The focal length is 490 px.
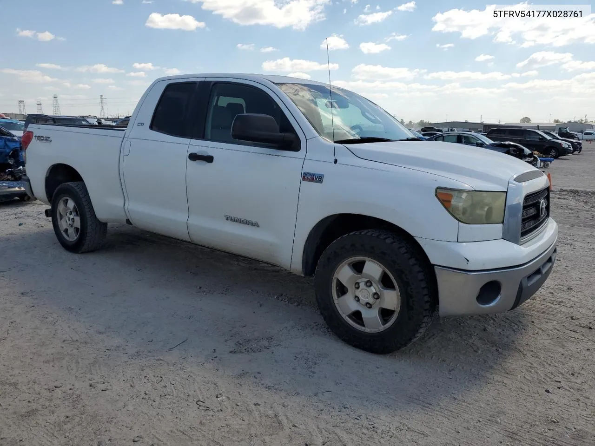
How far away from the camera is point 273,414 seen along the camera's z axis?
273cm

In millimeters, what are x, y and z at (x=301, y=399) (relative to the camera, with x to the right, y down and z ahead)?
(23, 1044, 2885)

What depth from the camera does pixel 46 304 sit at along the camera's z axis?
4.23 m

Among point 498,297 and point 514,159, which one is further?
point 514,159

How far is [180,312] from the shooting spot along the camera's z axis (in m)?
4.11

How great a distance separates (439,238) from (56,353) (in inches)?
106

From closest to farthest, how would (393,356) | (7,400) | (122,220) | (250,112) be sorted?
(7,400) < (393,356) < (250,112) < (122,220)

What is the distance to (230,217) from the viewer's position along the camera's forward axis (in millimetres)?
4086

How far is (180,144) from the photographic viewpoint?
4.47 metres

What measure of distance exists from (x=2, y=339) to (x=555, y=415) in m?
3.73

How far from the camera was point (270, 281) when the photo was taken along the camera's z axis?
16.2 feet

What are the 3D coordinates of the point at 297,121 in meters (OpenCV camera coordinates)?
(0.00, -0.79, 3.79)

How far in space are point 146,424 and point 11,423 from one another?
728 mm

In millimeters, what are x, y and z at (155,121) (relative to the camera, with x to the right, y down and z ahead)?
(-1396, -1003, 4805)

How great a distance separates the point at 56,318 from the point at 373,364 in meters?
2.55

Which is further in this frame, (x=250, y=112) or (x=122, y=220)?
(x=122, y=220)

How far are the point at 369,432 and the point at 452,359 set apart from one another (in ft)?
3.52

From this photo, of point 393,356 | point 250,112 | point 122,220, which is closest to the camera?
point 393,356

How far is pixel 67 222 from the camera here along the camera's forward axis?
5750 millimetres

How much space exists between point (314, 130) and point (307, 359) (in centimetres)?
169

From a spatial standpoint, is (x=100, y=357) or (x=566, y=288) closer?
(x=100, y=357)

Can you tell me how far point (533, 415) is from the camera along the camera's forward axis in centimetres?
276

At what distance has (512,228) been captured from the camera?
3.14 m
